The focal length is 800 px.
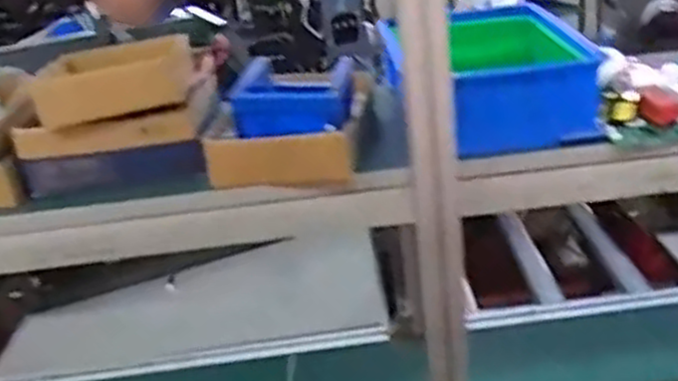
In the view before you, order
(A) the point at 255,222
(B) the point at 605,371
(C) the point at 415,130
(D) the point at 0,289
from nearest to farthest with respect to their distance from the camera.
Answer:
(C) the point at 415,130 < (A) the point at 255,222 < (B) the point at 605,371 < (D) the point at 0,289

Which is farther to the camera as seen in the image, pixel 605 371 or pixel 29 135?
pixel 605 371

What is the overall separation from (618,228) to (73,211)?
1.36 meters

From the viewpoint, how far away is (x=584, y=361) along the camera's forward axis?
1177 millimetres

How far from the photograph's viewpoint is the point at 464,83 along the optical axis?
0.73 metres

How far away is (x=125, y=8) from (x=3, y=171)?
132.6 cm

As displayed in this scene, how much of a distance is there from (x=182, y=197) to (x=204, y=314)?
874 millimetres

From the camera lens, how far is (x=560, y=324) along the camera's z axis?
1218 mm

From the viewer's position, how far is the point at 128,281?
4.972 feet

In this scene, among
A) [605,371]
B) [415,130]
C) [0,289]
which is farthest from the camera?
[0,289]

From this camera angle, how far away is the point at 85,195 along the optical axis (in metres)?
0.81

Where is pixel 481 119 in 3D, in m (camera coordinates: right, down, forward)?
(0.137, -0.066, 0.748)

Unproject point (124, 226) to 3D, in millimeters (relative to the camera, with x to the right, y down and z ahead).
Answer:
(-207, 37, 811)

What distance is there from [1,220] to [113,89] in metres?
0.17

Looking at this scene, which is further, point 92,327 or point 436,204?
point 92,327

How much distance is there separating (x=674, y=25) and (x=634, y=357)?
0.59 metres

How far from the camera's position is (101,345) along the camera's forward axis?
1.56 meters

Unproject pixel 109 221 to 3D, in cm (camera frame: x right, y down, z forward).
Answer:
(-22.2, 3.2, 81.3)

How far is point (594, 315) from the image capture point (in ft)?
3.97

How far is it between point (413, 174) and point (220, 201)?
0.19 meters

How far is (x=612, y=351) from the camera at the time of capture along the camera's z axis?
1172 millimetres

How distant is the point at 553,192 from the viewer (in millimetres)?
795

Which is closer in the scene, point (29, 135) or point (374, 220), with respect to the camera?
point (29, 135)
